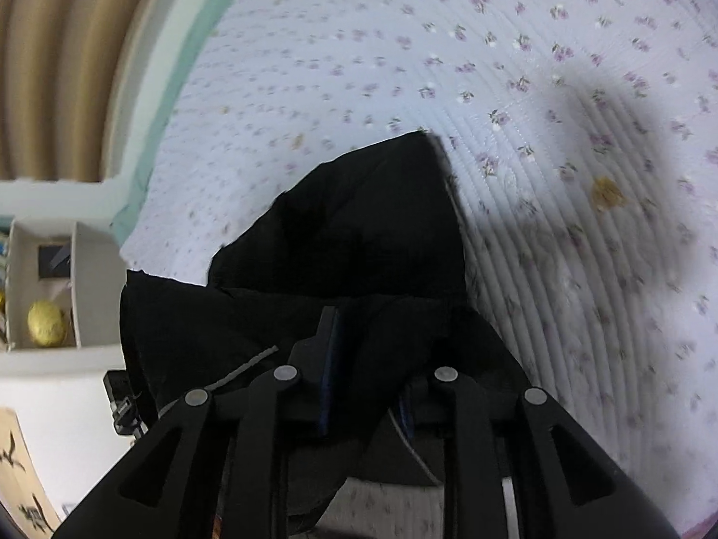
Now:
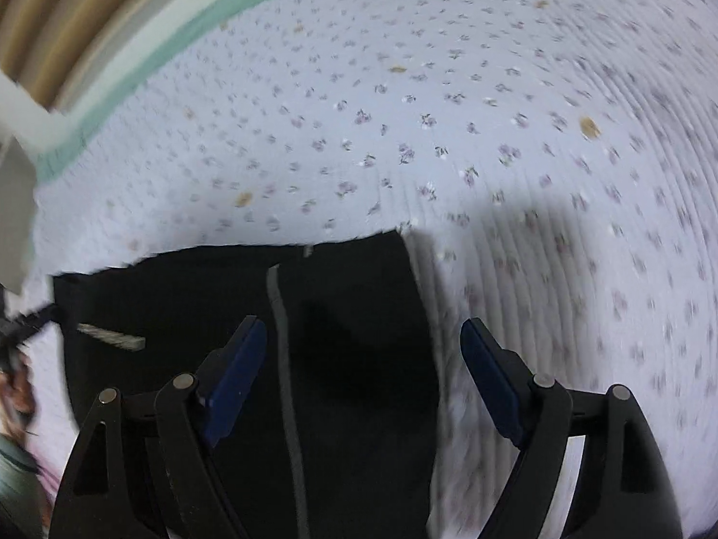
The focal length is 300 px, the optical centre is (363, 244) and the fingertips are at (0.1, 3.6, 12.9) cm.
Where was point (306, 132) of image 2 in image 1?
[326, 67]
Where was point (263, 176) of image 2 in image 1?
[306, 117]
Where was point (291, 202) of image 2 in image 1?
[335, 120]
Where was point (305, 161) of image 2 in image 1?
[332, 88]
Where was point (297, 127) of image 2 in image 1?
[316, 68]
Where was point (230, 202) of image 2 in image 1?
[288, 148]
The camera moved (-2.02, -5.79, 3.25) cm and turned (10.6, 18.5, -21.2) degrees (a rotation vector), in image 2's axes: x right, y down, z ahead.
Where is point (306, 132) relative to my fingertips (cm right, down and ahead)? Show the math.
Same point in image 1: (326, 67)
Lens distortion: too large to triangulate
Depth by eye ~ 29.9 cm
Right of the camera ~ -6.1 cm
Down from the camera ~ -11.9 cm
Offset = (right, down, depth) - fingertips = (-6.1, -11.9, 29.9) - (0.1, 3.6, 12.9) = (-6.2, -15.5, 17.0) cm
Between the fingers? no
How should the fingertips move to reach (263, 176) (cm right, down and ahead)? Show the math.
Same point in image 1: (306, 117)
Lens distortion: too large to triangulate
Depth by eye ~ 29.9 cm
Right of the camera ~ -10.7 cm
Down from the camera ~ -7.2 cm
Offset = (right, down, depth) - fingertips = (-10.7, -7.2, 29.9) - (0.1, 3.6, 12.9) = (-10.8, -10.8, 17.0) cm
Between the fingers? no
